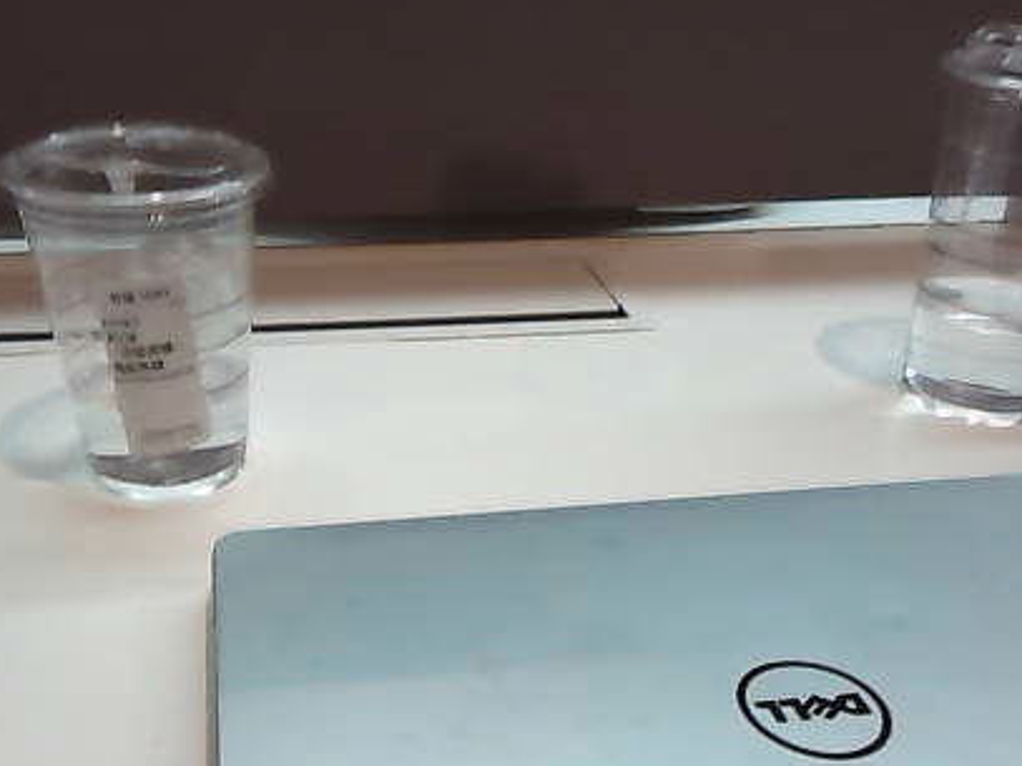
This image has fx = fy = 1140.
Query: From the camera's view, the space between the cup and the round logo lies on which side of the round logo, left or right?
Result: Left.
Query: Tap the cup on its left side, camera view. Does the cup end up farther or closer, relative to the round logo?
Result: Closer.
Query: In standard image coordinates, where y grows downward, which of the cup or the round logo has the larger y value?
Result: The round logo.
